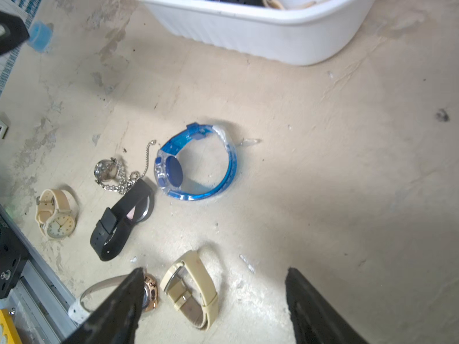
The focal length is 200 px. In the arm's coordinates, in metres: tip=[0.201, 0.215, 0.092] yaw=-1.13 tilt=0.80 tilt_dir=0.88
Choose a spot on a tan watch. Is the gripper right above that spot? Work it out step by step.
Tan watch: at (204, 312)
Spot straight below the gripper: (254, 258)
Error right in the image ≈ -0.037 m
Error up in the image ≈ -0.038 m
Image right, in the arm's axes = (cos(yaw), sin(yaw)) = (cos(-1.13), sin(-1.13)) = (0.427, -0.904)
Image up, in the arm's axes = (-sin(yaw), cos(yaw)) = (0.904, 0.427)
Move = error right × image right + error up × image up = -0.037 × (0.427, -0.904) + (-0.038) × (0.904, 0.427) = (-0.050, 0.017) m
New position = tip + move = (0.201, 0.215) + (-0.050, 0.017) = (0.151, 0.232) m
Length of the move = √((-0.050)² + 0.017²) = 0.053 m
Lined up (within 0.02 m)? 0.053 ≥ 0.02, so no
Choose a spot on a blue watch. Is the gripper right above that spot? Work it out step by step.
Blue watch: at (169, 176)
Spot straight below the gripper: (254, 258)
Error right in the image ≈ -0.070 m
Error up in the image ≈ 0.066 m
Image right, in the arm's axes = (cos(yaw), sin(yaw)) = (cos(-1.13), sin(-1.13)) = (0.427, -0.904)
Image up, in the arm's axes = (-sin(yaw), cos(yaw)) = (0.904, 0.427)
Move = error right × image right + error up × image up = -0.070 × (0.427, -0.904) + 0.066 × (0.904, 0.427) = (0.030, 0.091) m
New position = tip + move = (0.201, 0.215) + (0.030, 0.091) = (0.231, 0.306) m
Length of the move = √(0.030² + 0.091²) = 0.096 m
Lined up (within 0.02 m)? 0.096 ≥ 0.02, so no
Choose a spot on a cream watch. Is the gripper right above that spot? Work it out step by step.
Cream watch: at (55, 220)
Spot straight below the gripper: (254, 258)
Error right in the image ≈ -0.244 m
Error up in the image ≈ 0.028 m
Image right, in the arm's axes = (cos(yaw), sin(yaw)) = (cos(-1.13), sin(-1.13)) = (0.427, -0.904)
Image up, in the arm's axes = (-sin(yaw), cos(yaw)) = (0.904, 0.427)
Move = error right × image right + error up × image up = -0.244 × (0.427, -0.904) + 0.028 × (0.904, 0.427) = (-0.079, 0.233) m
New position = tip + move = (0.201, 0.215) + (-0.079, 0.233) = (0.122, 0.448) m
Length of the move = √((-0.079)² + 0.233²) = 0.246 m
Lined up (within 0.02 m)? 0.246 ≥ 0.02, so no
